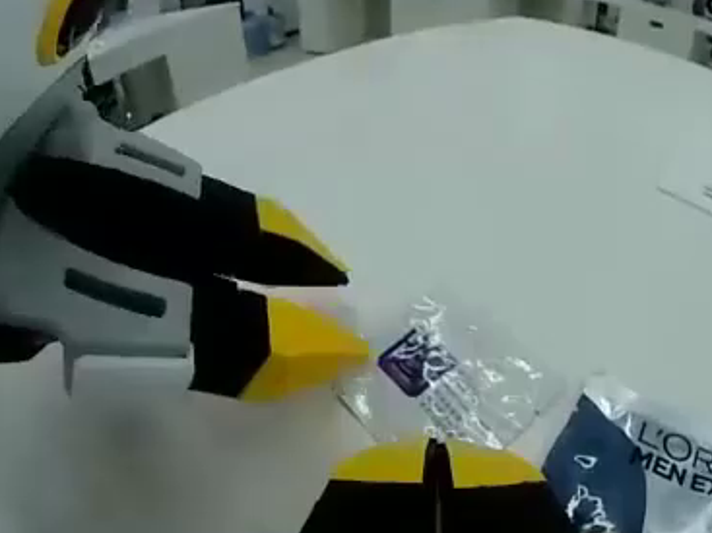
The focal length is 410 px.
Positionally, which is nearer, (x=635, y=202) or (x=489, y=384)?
(x=489, y=384)

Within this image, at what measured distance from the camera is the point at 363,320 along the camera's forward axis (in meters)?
0.169

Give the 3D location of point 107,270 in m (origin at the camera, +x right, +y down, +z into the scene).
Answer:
(-0.060, 0.001, 0.085)

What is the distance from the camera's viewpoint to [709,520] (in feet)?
0.254

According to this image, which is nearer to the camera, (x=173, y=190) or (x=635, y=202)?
(x=173, y=190)

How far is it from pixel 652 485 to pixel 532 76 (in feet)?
1.388

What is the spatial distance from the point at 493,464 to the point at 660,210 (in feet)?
0.668

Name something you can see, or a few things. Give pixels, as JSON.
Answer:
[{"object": "clear sachet", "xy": [460, 369]}]

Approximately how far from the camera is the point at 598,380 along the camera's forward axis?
0.129 m

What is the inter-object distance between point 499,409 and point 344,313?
7.6 cm

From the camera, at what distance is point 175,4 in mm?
3789

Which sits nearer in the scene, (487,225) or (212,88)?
(487,225)

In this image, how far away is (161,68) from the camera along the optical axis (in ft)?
5.163

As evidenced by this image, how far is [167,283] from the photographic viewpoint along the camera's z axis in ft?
0.322

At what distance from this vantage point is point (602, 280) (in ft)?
0.543

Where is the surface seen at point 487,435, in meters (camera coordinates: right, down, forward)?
(0.042, 0.057, 0.124)

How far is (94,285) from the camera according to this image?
3.24 inches

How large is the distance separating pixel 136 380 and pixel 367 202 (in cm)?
17.1
